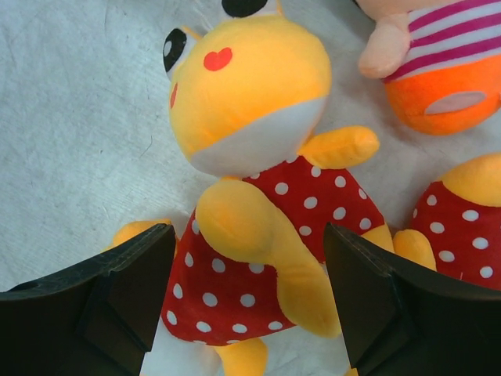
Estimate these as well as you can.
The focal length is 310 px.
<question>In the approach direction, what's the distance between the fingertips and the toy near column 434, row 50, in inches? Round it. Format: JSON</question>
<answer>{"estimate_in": 3}</answer>
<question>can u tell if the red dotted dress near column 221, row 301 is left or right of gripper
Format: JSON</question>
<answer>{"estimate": "left"}</answer>
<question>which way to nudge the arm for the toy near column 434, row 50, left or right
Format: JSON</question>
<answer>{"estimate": "right"}</answer>
